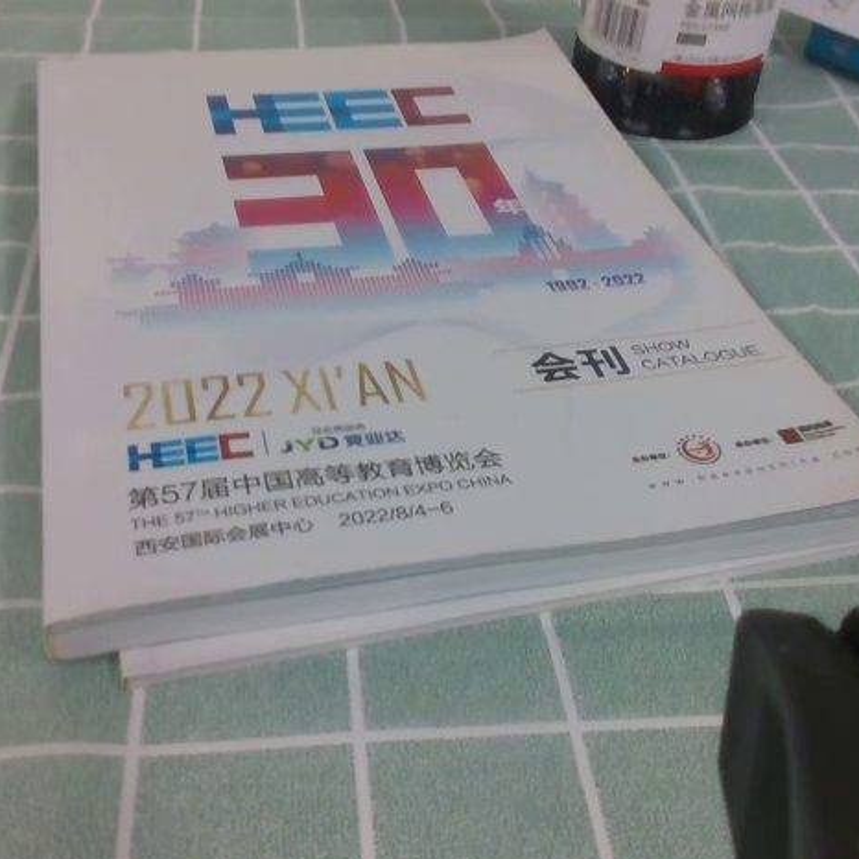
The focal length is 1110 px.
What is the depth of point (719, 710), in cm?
26.0
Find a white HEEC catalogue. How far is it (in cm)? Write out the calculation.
Position in the image: (424, 330)
Edges: (41, 373), (782, 333)
Size in the image = sqrt((782 - 41)^2 + (373 - 333)^2) = 742 px
True size: about 22.0 cm
Depth = focal length * true size / size in the image = 1110 * 22.0 / 742 = 32.9 cm
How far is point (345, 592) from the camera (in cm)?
26.8
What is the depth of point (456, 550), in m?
0.27
